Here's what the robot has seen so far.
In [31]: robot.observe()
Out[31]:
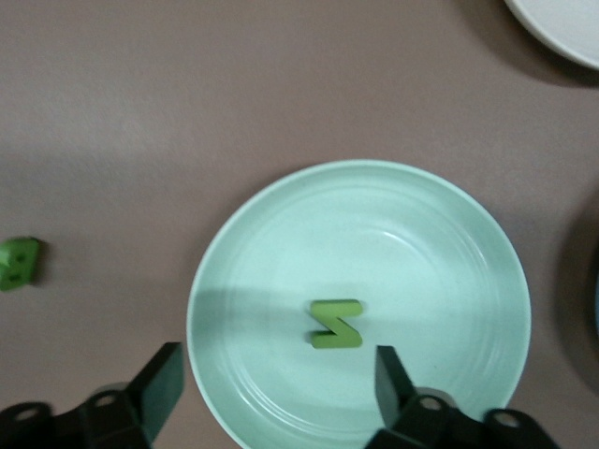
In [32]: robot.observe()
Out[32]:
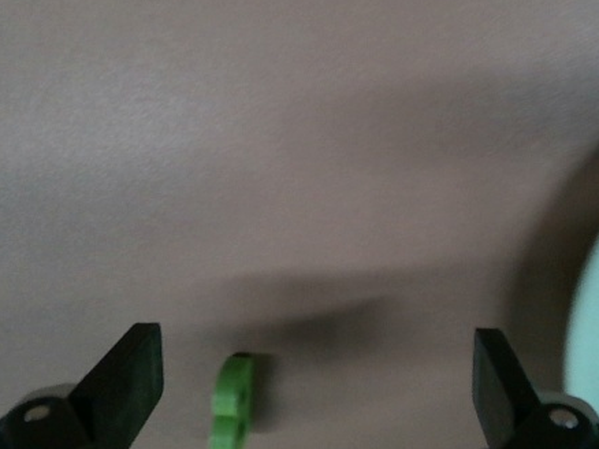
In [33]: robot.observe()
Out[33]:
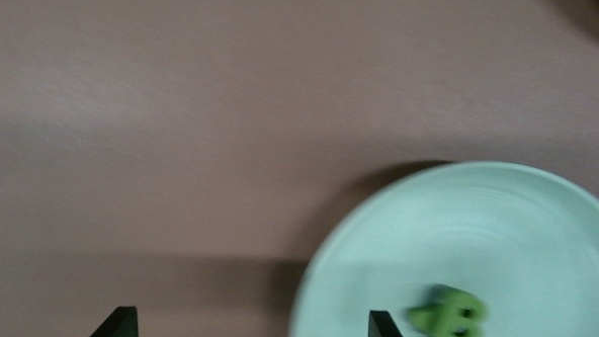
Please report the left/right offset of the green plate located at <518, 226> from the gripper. Right by 5.8 inches
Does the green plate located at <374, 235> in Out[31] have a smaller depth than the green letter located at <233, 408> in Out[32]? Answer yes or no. No
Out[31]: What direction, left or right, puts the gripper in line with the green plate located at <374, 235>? Right
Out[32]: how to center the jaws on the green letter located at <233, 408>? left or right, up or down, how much Left by 1.2 inches, down by 1.1 inches
